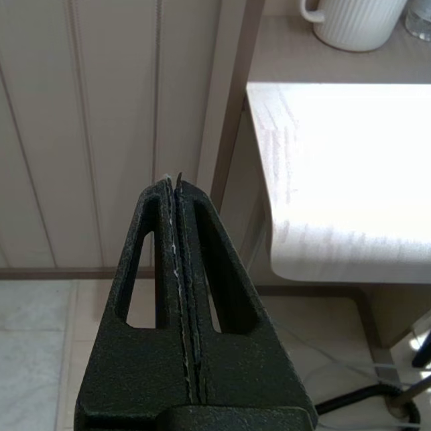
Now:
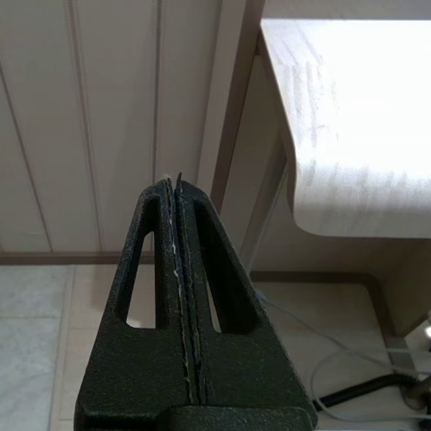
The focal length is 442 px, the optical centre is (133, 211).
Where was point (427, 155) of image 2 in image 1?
[383, 215]
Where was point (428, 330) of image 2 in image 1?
[412, 342]
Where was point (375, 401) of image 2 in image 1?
[361, 410]
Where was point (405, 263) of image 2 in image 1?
hidden
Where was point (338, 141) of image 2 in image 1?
[309, 203]
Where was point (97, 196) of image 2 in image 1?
[99, 218]
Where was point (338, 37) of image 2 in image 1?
[313, 100]
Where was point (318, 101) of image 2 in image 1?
[293, 165]
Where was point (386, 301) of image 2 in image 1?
[373, 314]
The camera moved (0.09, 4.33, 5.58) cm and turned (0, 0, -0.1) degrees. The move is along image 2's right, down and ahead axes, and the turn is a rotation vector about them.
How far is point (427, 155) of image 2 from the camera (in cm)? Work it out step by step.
Match in image 1: (383, 215)
Lens distortion: small
Corrected for the turn = (383, 215) rotated by (0, 0, 0.1) degrees = (383, 215)
Parallax in y = 215 - 155 = 60 px
Pixels from centre = 215 - 211 = 4 px
Depth = (focal length · move down - pixels from centre · move ahead) / parallax = (442 · 4.33 - 4 · 5.58) / 60 = (1913.86 - 22.32) / 60 = 1891.54 / 60 = 31.5 cm
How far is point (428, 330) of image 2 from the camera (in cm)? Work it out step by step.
Match in image 1: (412, 342)
Lens distortion: small
Corrected for the turn = (412, 342) rotated by (0, 0, 0.1) degrees = (412, 342)
Parallax in x = 412 - 428 = -16 px
Pixels from centre = 412 - 133 = 279 px
Depth = (focal length · move right - pixels from centre · move ahead) / parallax = (442 · 0.09 - 279 · 5.58) / (-16) = (39.78 - 1556.82) / (-16) = -1517.04 / (-16) = 94.8 cm
